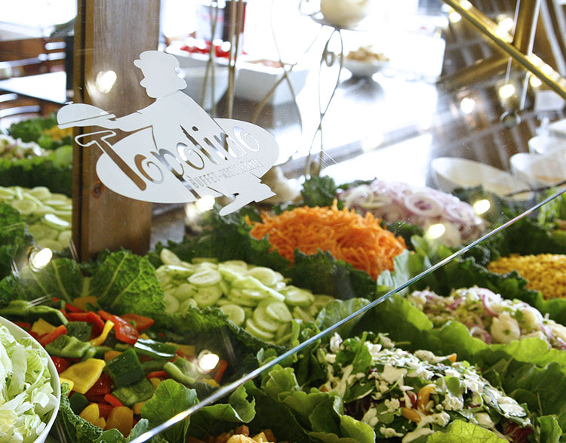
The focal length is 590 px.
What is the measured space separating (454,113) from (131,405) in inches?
45.5

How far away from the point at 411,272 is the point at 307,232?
0.23m

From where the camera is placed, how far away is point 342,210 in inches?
49.5

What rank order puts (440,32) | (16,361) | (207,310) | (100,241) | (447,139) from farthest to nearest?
(440,32), (447,139), (100,241), (207,310), (16,361)

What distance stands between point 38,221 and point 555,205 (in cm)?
183

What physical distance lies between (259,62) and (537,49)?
2.41 metres

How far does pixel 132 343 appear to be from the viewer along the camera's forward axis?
99 centimetres

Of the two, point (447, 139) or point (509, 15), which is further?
point (509, 15)

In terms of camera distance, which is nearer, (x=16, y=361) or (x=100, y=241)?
(x=16, y=361)

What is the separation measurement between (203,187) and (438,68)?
1.11 meters

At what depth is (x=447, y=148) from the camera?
58.2 inches

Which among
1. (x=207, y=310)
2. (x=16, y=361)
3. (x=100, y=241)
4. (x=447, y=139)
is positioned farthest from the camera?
(x=447, y=139)

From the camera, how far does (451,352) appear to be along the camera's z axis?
4.22 feet

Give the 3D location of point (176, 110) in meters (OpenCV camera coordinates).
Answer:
(-0.16, -0.17, 0.91)

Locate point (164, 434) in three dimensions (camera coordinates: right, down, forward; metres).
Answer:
(-0.17, 0.31, 0.84)

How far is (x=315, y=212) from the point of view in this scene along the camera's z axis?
1.22m

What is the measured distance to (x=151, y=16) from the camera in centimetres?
100

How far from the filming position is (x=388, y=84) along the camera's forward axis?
151 centimetres

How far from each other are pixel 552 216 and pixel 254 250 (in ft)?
4.59

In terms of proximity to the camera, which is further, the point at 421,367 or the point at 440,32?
the point at 440,32

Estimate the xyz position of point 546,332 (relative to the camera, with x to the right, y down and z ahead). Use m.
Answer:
(0.64, 0.27, 1.42)

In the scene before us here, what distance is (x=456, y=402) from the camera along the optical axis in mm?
1046

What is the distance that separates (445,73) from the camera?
174cm
